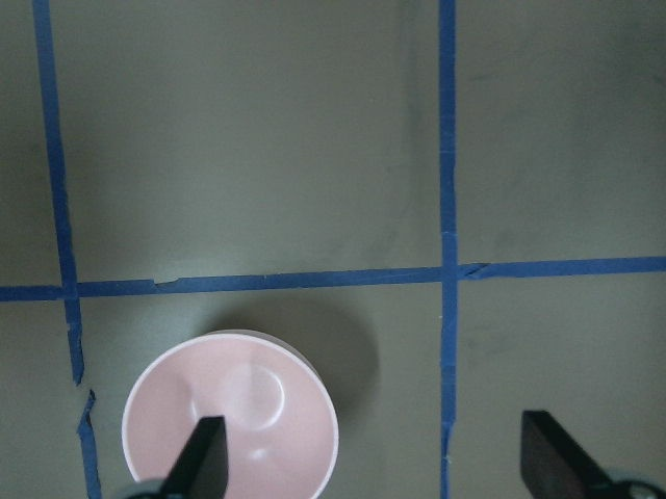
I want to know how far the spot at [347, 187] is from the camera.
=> approx. 30.0 cm
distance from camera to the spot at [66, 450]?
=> approx. 32.6 cm
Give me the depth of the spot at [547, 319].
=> approx. 31.2 cm
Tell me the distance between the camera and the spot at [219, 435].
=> approx. 13.6 cm
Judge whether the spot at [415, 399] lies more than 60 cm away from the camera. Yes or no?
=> no
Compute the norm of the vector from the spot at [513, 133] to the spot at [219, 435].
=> approx. 24.6 cm
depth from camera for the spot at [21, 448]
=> approx. 32.5 cm
